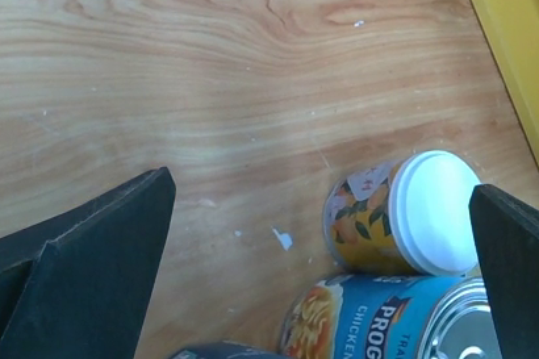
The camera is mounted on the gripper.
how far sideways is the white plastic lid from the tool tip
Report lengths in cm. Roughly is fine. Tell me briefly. Just about 6 cm right.
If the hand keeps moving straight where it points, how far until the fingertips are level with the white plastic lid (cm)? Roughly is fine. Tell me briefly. 7 cm forward.
